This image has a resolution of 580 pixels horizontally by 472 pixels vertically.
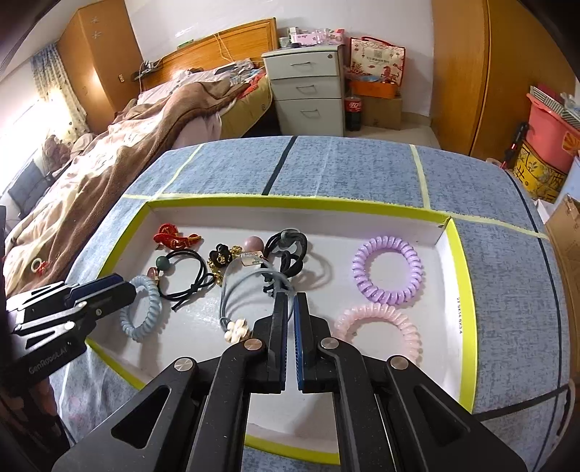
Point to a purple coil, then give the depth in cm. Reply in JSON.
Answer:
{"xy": [388, 268], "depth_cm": 14.4}

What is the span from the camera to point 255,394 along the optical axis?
110 millimetres

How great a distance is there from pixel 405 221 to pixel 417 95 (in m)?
1.62

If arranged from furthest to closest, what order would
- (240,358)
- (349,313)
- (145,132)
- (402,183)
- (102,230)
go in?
(145,132)
(102,230)
(402,183)
(349,313)
(240,358)

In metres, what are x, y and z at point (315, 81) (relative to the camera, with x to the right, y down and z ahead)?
(0.139, -0.846, 0.931)

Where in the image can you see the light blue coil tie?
(143, 312)

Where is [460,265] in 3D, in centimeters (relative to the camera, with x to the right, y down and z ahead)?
(10.6, 1.3, 10.7)

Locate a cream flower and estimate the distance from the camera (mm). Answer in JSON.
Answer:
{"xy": [235, 328], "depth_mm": 122}

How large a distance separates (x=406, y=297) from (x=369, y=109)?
4.699ft

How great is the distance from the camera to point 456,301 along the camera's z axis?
10.6 cm

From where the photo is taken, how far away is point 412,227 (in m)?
0.14

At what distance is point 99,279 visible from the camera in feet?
0.39

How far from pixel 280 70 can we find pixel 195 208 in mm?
1138

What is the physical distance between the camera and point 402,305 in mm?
128

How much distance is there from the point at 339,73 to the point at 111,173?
111.5cm

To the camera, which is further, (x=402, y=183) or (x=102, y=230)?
(x=102, y=230)

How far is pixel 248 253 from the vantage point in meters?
0.16

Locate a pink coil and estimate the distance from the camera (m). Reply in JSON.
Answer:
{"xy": [376, 322], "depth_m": 0.124}

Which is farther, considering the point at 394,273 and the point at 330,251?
the point at 330,251

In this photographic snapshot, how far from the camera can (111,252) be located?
6.35 inches

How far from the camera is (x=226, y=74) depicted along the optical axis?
104.3 centimetres
